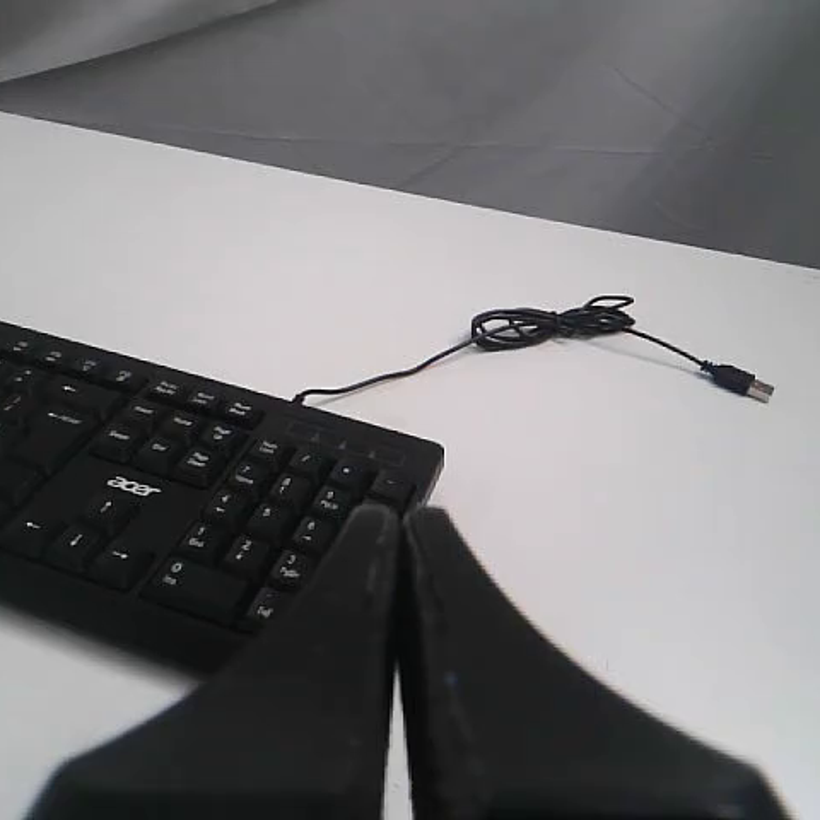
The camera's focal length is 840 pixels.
The left/right displacement of the keyboard located at (98, 463) relative to the tool tip is 120 millimetres to the left.
In the gripper's forward direction, the gap from the tips to the keyboard located at (98, 463) measures 217 millimetres.
